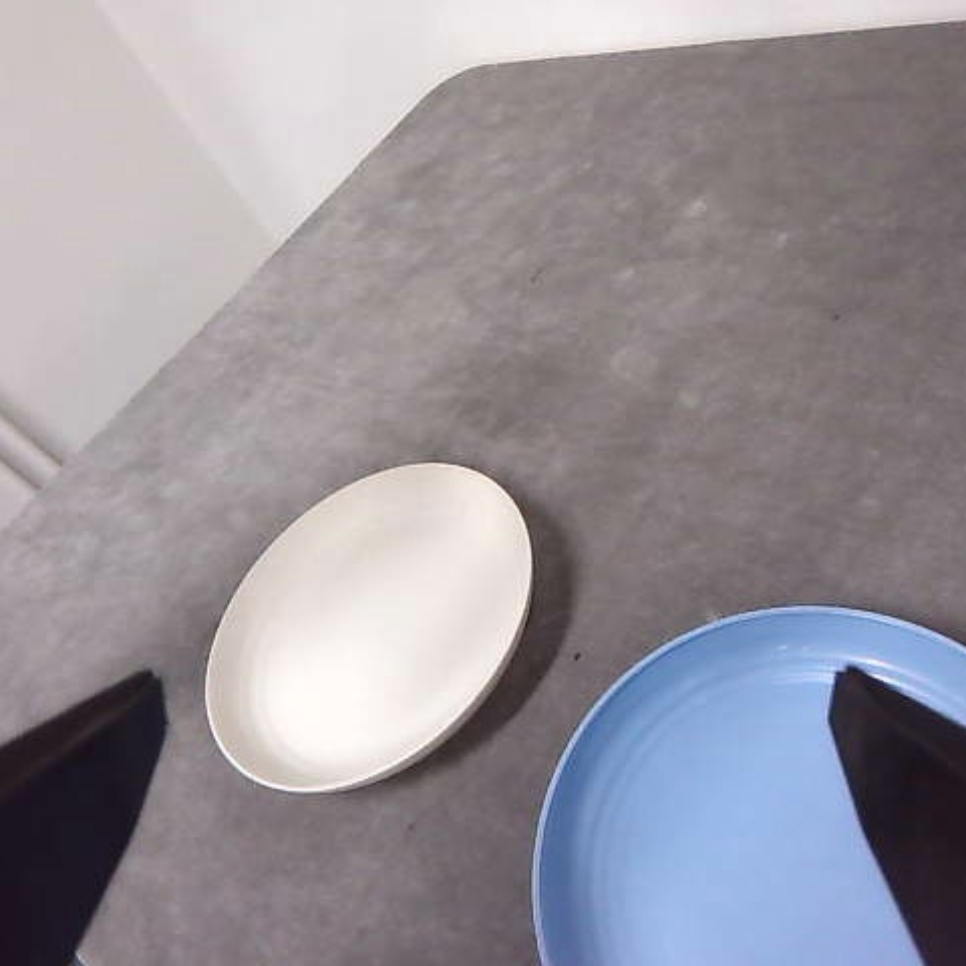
Is it an upward or downward move in the gripper's image to point at the blue plate at 703,840?
Move the hand down.

Would the gripper still be short of the blue plate at 703,840 after advancing 27 centimeters in the direction it points?
no

What's the along-axis gap between the gripper tips and the white plate at 371,628? Give it in cm.
Roughly 33.2 centimeters ahead of the tips.

